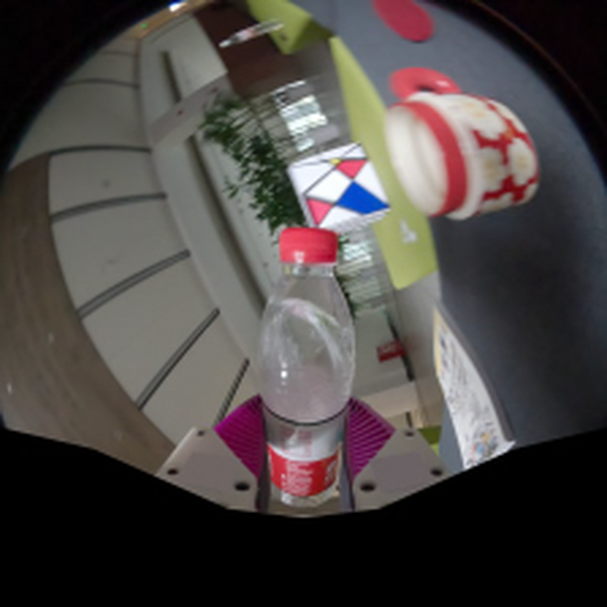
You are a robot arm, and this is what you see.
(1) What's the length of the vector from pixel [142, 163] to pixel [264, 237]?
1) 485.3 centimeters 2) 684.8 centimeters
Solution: 1)
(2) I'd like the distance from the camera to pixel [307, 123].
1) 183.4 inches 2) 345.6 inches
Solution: 1)
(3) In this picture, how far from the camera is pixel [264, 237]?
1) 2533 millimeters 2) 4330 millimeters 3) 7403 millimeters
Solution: 3)
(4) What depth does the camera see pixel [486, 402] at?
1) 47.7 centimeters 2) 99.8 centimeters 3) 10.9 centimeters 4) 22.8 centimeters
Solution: 4)
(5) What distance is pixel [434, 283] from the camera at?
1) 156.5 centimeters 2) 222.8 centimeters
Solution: 1)
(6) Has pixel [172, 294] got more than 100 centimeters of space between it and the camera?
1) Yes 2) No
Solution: 1)
